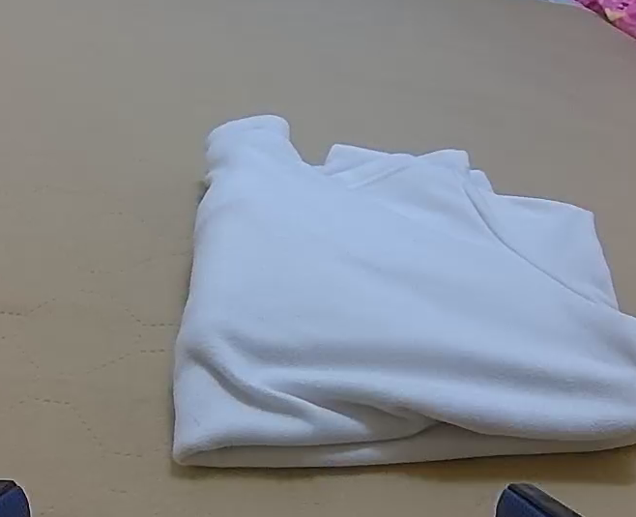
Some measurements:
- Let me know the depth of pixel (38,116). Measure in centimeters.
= 59.4
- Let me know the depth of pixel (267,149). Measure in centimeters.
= 44.5
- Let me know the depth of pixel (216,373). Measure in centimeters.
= 29.7
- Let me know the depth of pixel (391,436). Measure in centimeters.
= 30.3
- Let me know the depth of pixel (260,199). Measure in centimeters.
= 38.9
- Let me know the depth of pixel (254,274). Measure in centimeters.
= 33.3
